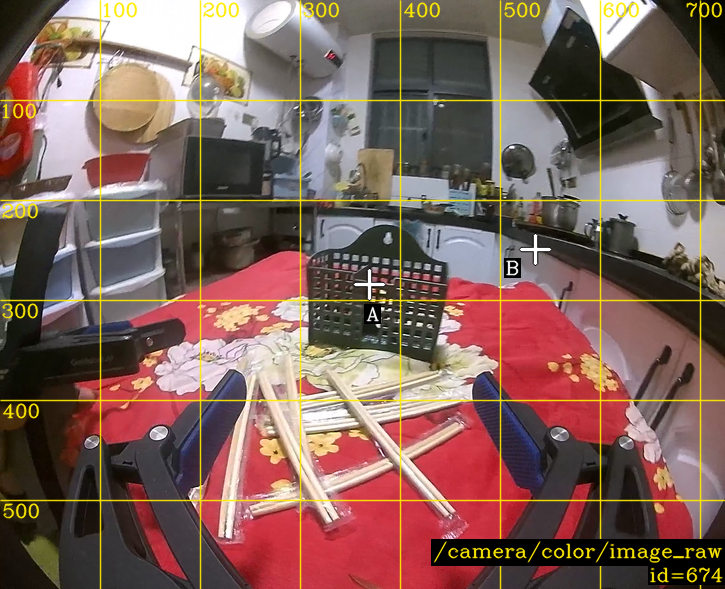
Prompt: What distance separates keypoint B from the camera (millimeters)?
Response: 869 millimeters

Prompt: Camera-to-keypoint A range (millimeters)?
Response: 335 millimeters

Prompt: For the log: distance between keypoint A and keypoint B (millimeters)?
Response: 844 millimeters

